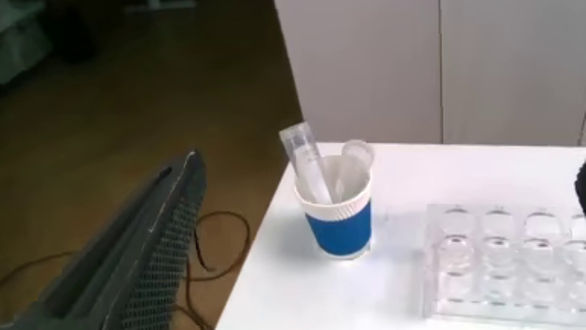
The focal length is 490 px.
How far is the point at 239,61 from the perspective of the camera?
2.606 metres

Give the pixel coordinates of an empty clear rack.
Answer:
[521, 265]

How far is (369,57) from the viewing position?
1.280m

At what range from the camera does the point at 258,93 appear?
2326 mm

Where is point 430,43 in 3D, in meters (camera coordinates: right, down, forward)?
(0.358, -0.315, 1.254)

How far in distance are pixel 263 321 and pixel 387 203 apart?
0.194m

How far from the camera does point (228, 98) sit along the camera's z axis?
2.350m

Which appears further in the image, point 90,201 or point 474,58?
point 90,201

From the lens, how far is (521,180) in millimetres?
537

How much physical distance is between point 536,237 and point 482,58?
0.959 metres

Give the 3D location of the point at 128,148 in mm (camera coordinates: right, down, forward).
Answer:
(-706, -70, 2219)

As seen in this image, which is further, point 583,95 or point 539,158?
point 583,95

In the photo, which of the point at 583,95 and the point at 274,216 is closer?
the point at 274,216

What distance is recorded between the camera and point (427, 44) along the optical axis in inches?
49.53

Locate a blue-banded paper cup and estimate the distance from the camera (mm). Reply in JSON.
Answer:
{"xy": [340, 222], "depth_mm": 464}

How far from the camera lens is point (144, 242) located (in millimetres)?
89

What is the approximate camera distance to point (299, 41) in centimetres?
124.8

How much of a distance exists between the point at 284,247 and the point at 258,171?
1358 millimetres

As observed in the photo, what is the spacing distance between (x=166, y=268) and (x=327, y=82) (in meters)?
1.248
